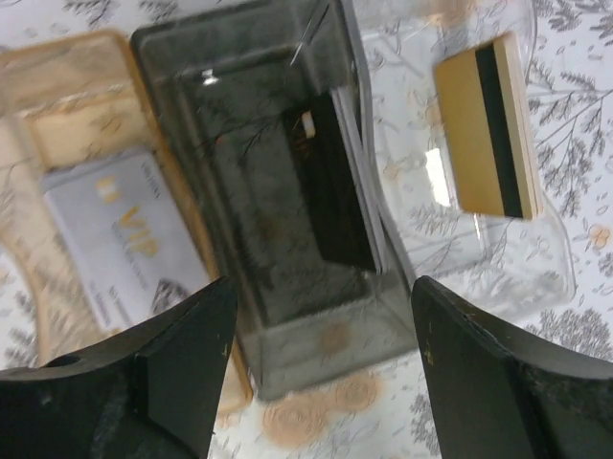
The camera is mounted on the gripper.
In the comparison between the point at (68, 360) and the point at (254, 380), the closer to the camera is the point at (68, 360).
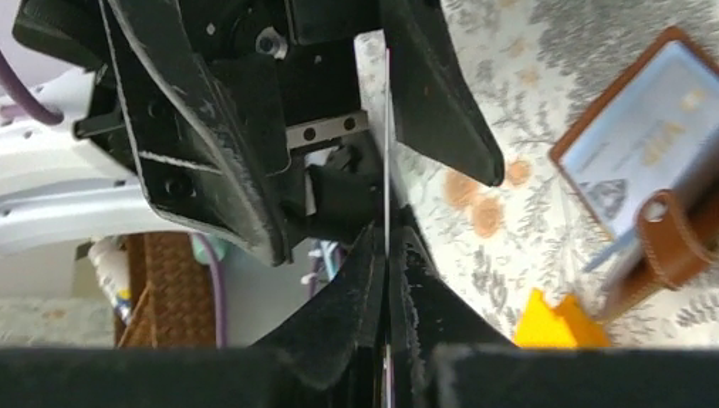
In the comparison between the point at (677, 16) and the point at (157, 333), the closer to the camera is the point at (677, 16).
